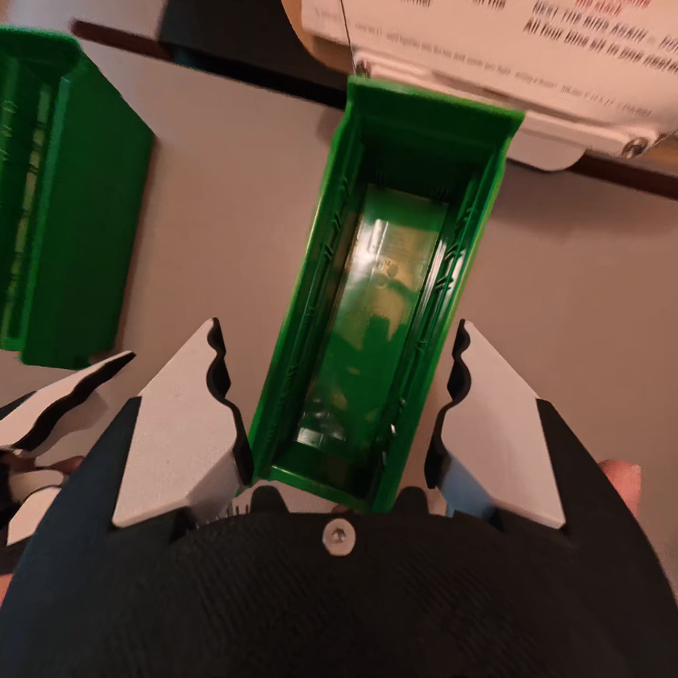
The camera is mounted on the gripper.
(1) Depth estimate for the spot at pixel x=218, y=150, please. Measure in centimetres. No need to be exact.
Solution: 33 centimetres
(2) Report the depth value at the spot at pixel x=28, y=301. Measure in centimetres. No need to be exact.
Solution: 25 centimetres
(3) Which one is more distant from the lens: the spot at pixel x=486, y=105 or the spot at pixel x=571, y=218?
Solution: the spot at pixel x=571, y=218
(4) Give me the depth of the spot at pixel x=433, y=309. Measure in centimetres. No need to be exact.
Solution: 21 centimetres
